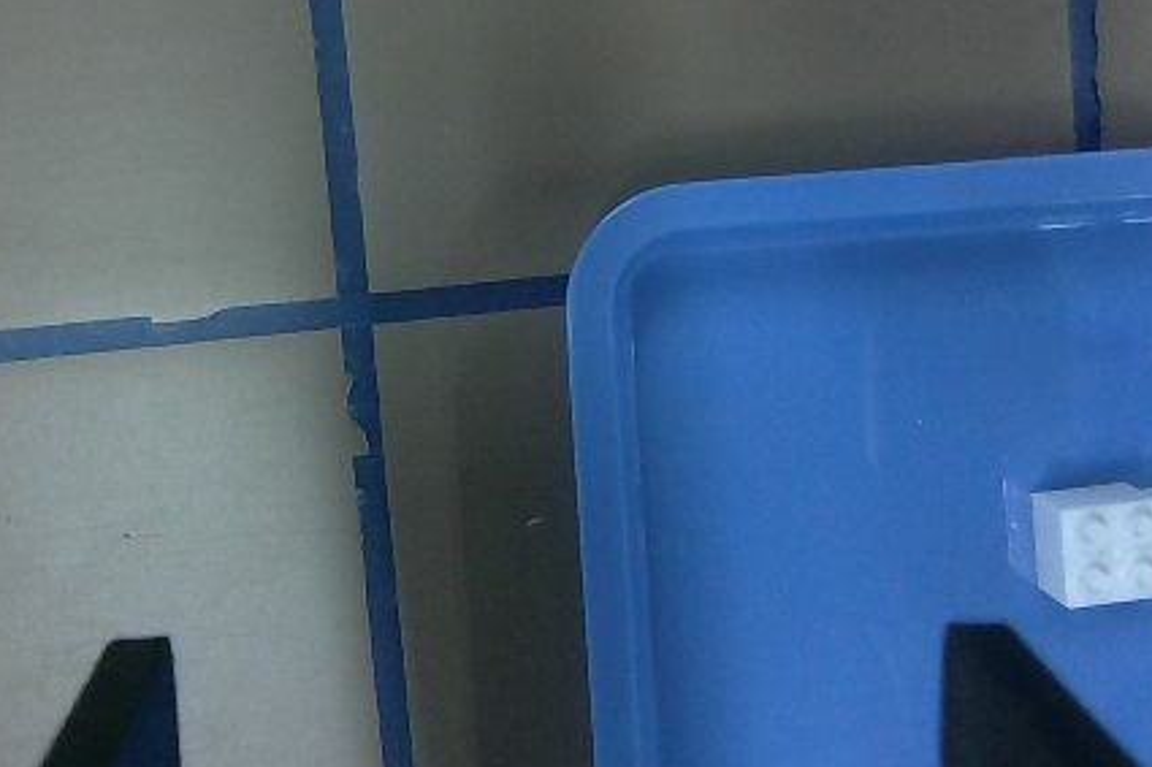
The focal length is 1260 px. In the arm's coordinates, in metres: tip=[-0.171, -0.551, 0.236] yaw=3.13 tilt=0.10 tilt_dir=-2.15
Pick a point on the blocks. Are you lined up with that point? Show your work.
Blocks: at (1131, 540)
Where the gripper would land: (455, 370)
Offset right in the picture ≈ 0.210 m
Offset up in the picture ≈ -0.056 m
Picture right, in the arm's axes = (cos(yaw), sin(yaw)) = (cos(3.13), sin(3.13)) = (-1.000, 0.012)
Picture up, in the arm's axes = (-sin(yaw), cos(yaw)) = (-0.012, -1.000)
Move = offset right × picture right + offset up × picture up = 0.210 × (-1.000, 0.012) + (-0.056) × (-0.012, -1.000) = (-0.209, 0.059) m
New position = tip + move = (-0.171, -0.551) + (-0.209, 0.059) = (-0.380, -0.492) m
Length of the move = √((-0.209)² + 0.059²) = 0.217 m
Lined up (within 0.02 m)? 0.217 ≥ 0.02, so no
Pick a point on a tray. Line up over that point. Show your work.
Tray: at (795, 475)
Where the gripper would land: (455, 370)
Offset right in the picture ≈ 0.109 m
Offset up in the picture ≈ -0.037 m
Picture right, in the arm's axes = (cos(yaw), sin(yaw)) = (cos(3.13), sin(3.13)) = (-1.000, 0.012)
Picture up, in the arm's axes = (-sin(yaw), cos(yaw)) = (-0.012, -1.000)
Move = offset right × picture right + offset up × picture up = 0.109 × (-1.000, 0.012) + (-0.037) × (-0.012, -1.000) = (-0.109, 0.038) m
New position = tip + move = (-0.171, -0.551) + (-0.109, 0.038) = (-0.280, -0.513) m
Length of the move = √((-0.109)² + 0.038²) = 0.115 m
Already lined up (within 0.02 m)? 0.115 ≥ 0.02, so no
